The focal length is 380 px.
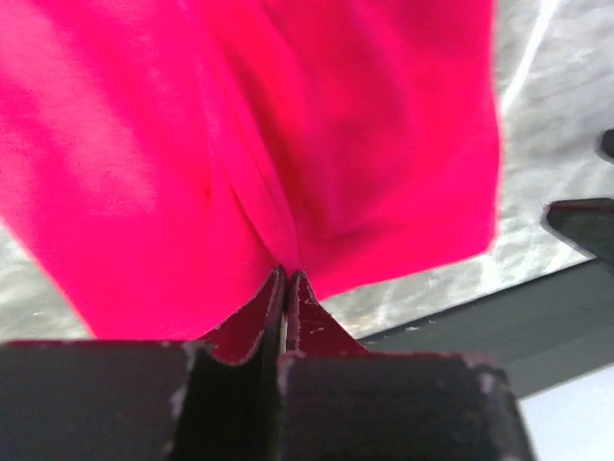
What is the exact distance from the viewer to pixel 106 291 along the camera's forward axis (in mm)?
157

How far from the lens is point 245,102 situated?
134 mm

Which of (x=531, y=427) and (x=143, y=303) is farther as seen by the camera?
(x=531, y=427)

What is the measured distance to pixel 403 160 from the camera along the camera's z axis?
0.516 ft

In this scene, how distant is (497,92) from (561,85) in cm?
3.4

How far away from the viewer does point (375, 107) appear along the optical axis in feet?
0.479

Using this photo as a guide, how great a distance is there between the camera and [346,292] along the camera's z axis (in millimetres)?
199

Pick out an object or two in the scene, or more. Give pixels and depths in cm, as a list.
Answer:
- red cloth (288,144): 14.5 cm

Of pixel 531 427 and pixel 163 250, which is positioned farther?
pixel 531 427

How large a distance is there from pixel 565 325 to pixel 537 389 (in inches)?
2.60

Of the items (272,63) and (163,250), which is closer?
(272,63)

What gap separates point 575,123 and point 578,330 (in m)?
0.160

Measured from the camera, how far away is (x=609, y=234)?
128 mm

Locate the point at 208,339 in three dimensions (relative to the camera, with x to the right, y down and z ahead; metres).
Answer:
(-0.021, 0.023, 0.081)

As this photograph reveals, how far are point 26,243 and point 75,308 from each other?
0.109ft

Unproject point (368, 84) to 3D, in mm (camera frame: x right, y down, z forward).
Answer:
(24, -56, 142)

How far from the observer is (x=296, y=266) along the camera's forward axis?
6.47 inches

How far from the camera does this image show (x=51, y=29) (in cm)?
11.3
